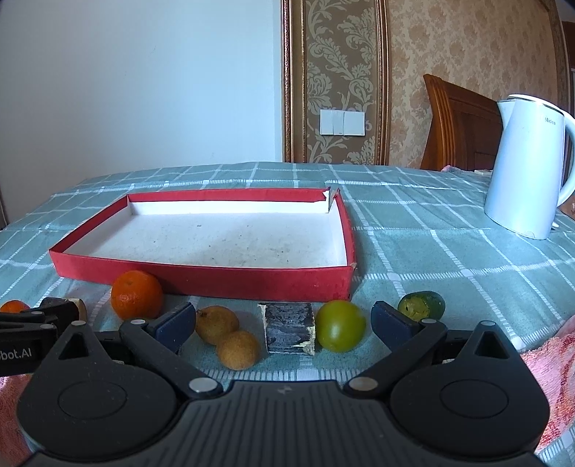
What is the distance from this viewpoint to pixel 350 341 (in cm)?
15.7

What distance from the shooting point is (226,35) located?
0.733m

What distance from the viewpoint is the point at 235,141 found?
0.903 m

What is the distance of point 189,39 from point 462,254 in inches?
38.11

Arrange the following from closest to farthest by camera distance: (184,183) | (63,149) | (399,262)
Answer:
(399,262)
(184,183)
(63,149)

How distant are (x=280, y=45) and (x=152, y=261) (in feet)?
2.622

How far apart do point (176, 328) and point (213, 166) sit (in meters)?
0.601

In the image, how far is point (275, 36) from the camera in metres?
0.749

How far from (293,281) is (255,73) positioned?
2.822 ft

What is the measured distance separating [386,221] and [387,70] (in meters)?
0.799

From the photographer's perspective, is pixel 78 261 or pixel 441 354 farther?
pixel 78 261

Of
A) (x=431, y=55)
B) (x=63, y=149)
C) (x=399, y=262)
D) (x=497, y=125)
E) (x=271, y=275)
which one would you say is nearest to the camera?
(x=271, y=275)

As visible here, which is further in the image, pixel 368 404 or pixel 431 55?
pixel 431 55

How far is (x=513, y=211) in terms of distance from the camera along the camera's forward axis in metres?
0.333

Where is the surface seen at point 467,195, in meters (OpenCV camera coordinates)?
(0.385, -0.083, 0.487)

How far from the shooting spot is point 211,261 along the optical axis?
0.884 feet

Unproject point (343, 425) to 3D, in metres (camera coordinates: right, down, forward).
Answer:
(0.011, 0.037, 0.043)

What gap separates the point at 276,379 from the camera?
0.148 m

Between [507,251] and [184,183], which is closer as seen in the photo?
[507,251]

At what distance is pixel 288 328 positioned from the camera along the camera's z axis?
15.4 centimetres

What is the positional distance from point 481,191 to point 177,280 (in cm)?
65.5

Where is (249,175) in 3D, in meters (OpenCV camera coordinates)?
(-0.080, -0.124, 0.571)

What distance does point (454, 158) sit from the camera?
0.956m
